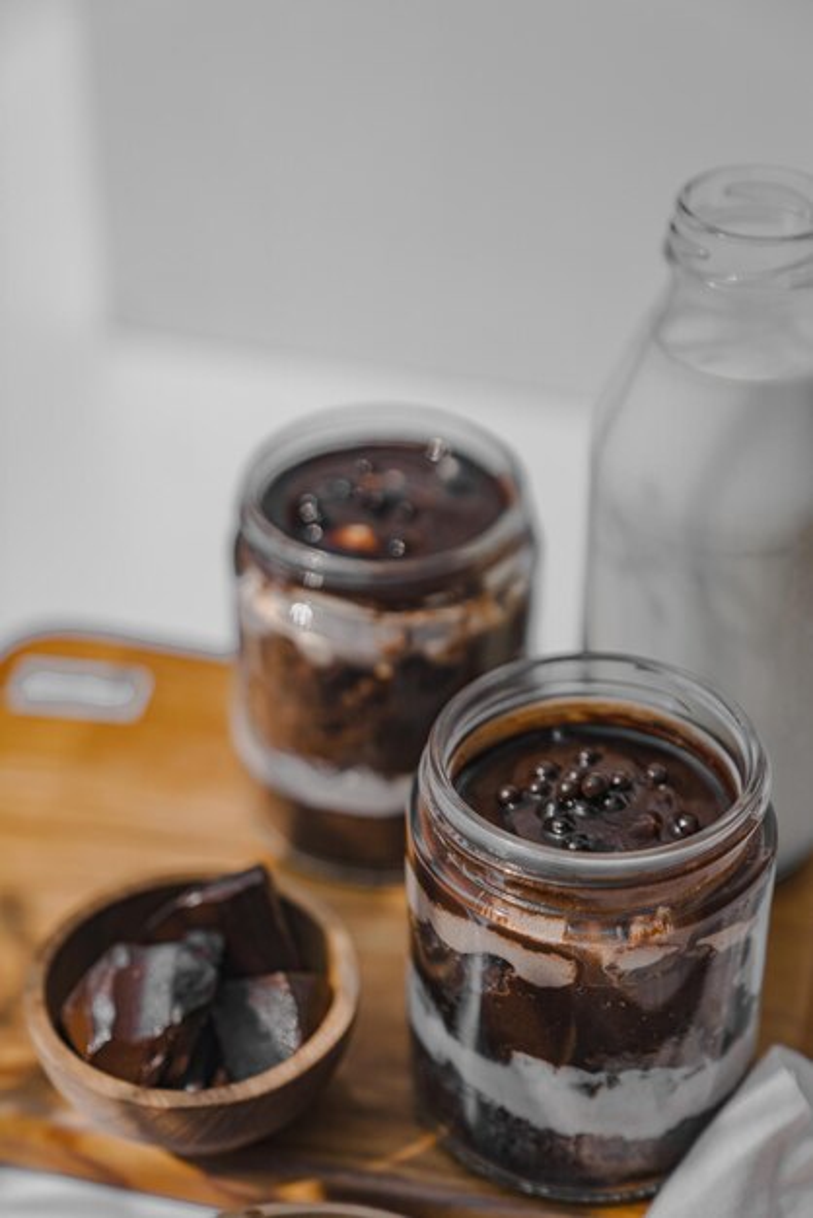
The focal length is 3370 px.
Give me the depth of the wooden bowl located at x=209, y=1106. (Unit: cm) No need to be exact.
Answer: Approximately 70 cm
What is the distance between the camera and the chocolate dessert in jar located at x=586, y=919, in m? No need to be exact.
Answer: Approximately 0.67 m
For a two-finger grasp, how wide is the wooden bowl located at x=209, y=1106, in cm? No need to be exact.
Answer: Approximately 7 cm
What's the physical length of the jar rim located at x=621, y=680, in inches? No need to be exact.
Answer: Approximately 3 in
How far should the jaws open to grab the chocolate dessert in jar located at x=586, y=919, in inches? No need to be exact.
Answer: Approximately 3 in
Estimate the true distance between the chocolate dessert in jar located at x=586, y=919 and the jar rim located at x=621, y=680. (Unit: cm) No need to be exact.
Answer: Approximately 7 cm
